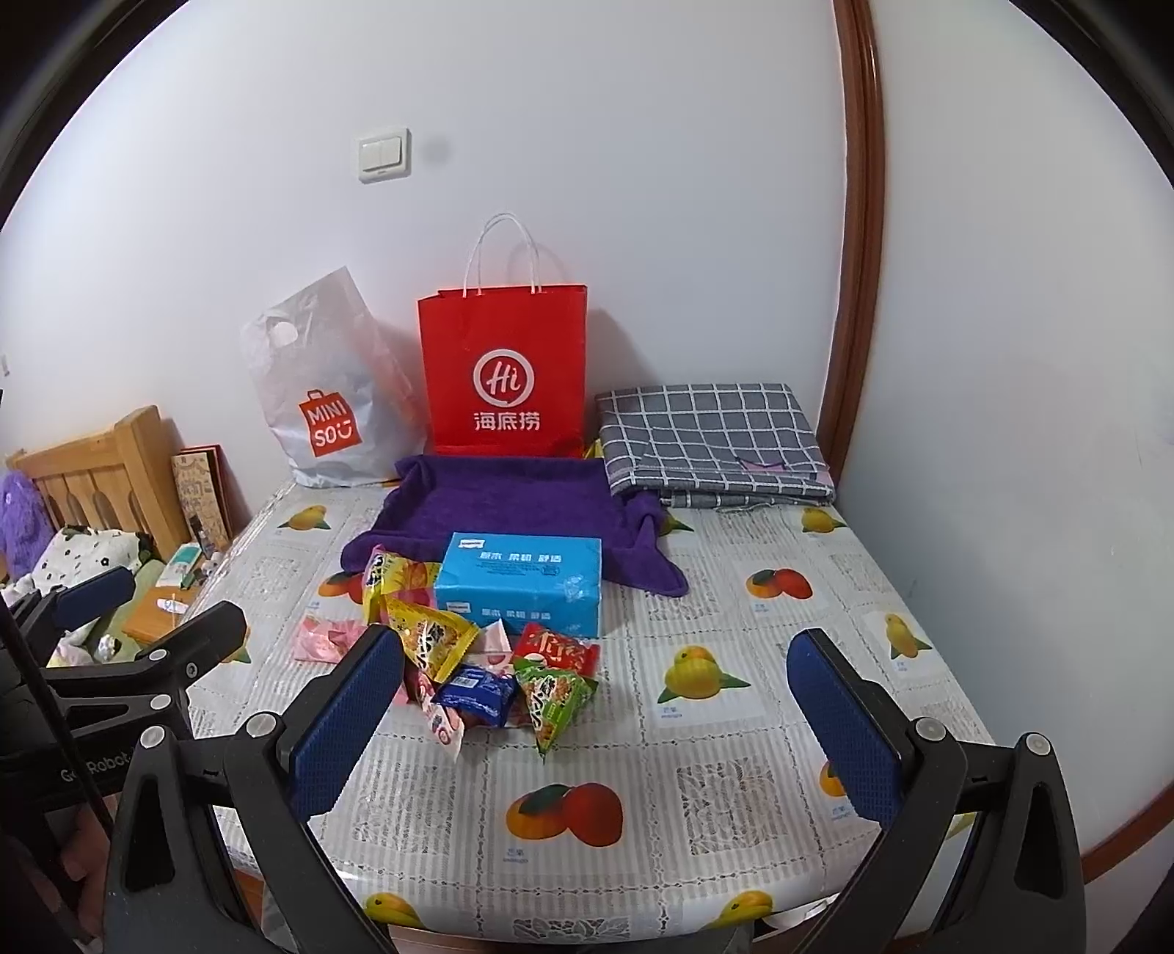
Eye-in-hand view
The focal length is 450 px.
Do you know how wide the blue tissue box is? 9.8 cm
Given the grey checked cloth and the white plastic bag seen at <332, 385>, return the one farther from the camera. the grey checked cloth
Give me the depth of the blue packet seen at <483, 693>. 31.4 cm
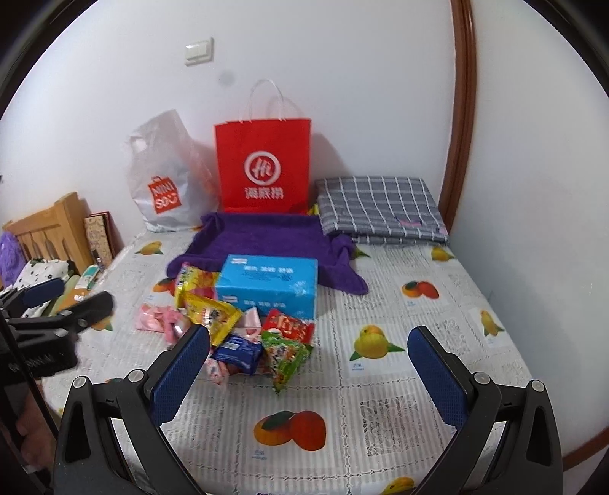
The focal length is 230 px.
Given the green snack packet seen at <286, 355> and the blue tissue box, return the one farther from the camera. the blue tissue box
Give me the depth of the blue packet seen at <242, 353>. 26.1 cm
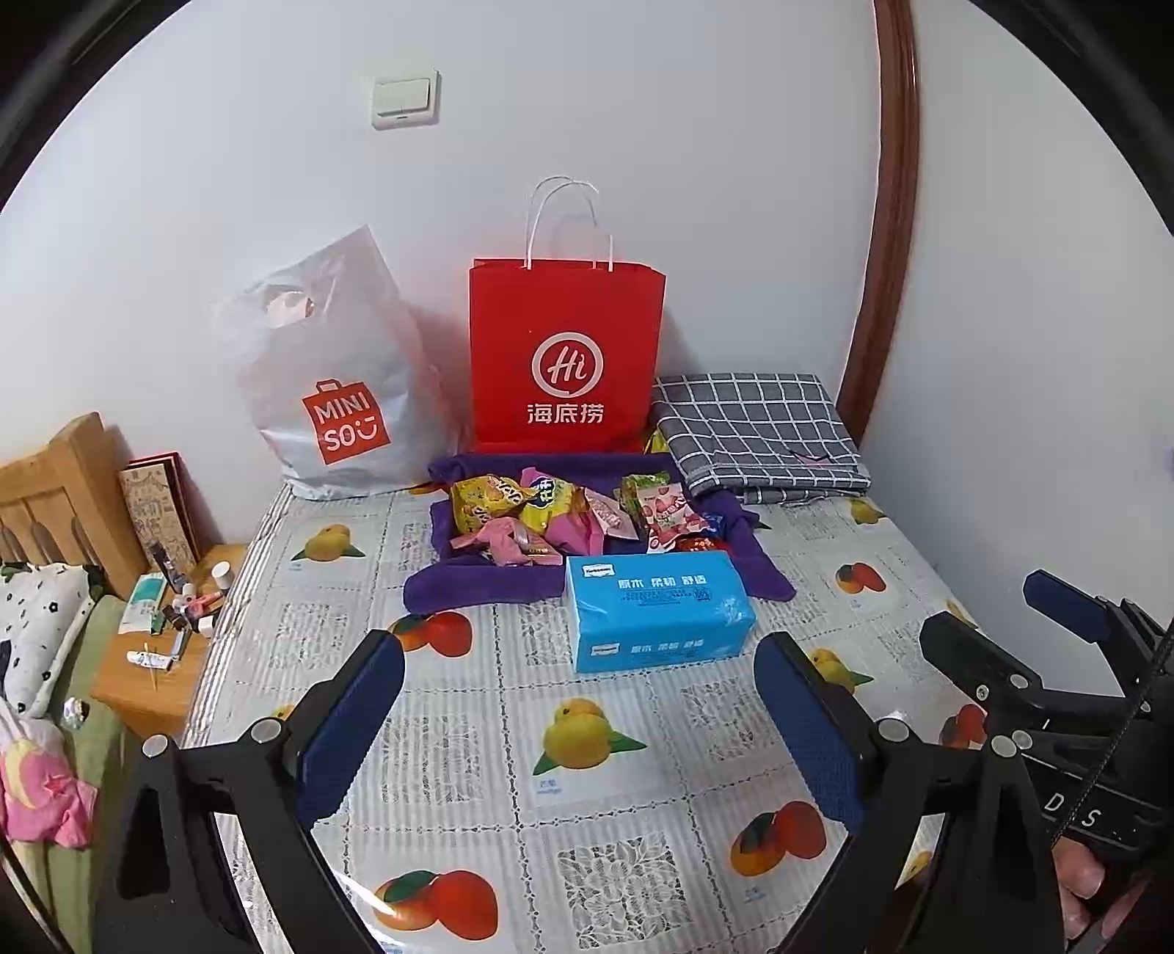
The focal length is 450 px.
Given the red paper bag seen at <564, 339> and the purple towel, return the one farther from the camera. the red paper bag
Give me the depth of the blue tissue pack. 35.0 cm
